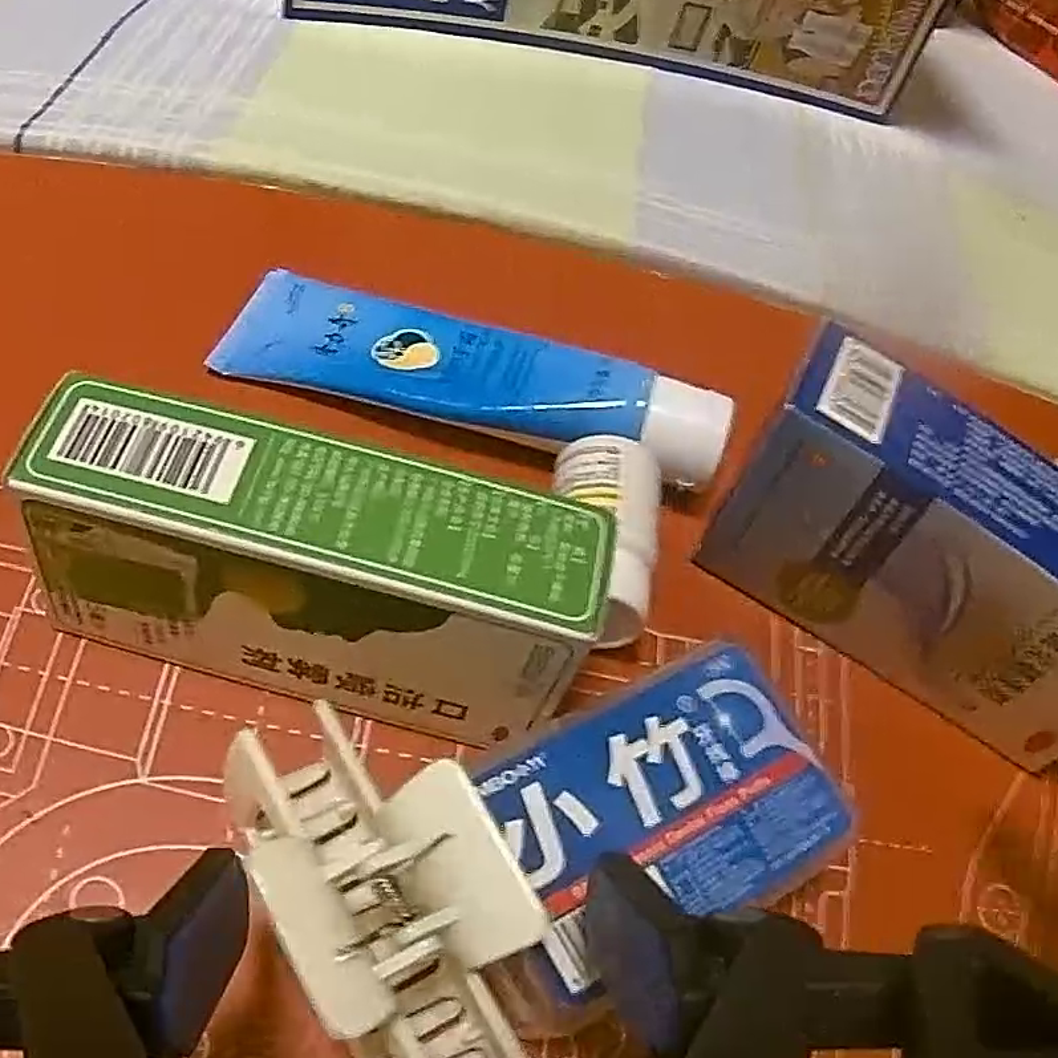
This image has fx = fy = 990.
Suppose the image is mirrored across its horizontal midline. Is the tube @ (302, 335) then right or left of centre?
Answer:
left
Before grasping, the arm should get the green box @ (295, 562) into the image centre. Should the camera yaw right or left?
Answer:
left
